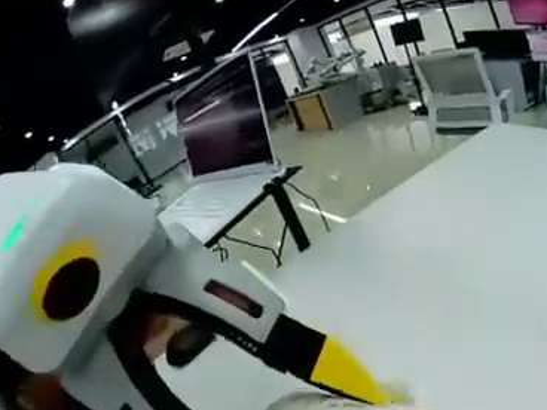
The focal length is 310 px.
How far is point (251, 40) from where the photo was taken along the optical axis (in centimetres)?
568.7

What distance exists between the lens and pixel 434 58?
1.502 metres

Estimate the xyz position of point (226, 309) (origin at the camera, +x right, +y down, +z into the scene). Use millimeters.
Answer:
(-20, 44, 125)

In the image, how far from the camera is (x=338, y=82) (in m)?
4.692

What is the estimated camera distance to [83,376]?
0.328ft

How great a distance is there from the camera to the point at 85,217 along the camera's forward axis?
0.255 ft

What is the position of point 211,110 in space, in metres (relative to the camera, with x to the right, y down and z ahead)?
(-0.135, -0.211, 0.661)

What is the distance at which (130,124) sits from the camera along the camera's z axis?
18.244 ft

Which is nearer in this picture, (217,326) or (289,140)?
(217,326)

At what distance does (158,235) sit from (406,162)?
2956mm

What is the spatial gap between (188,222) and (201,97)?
0.960ft

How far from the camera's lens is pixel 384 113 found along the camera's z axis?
16.248 ft

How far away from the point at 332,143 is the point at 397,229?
3933mm

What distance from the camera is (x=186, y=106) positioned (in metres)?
0.739

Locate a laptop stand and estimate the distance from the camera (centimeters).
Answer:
(283, 207), 78.6 centimeters

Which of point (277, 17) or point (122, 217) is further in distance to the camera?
point (277, 17)

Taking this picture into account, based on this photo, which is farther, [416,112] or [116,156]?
[116,156]

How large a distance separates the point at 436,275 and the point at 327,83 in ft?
16.116
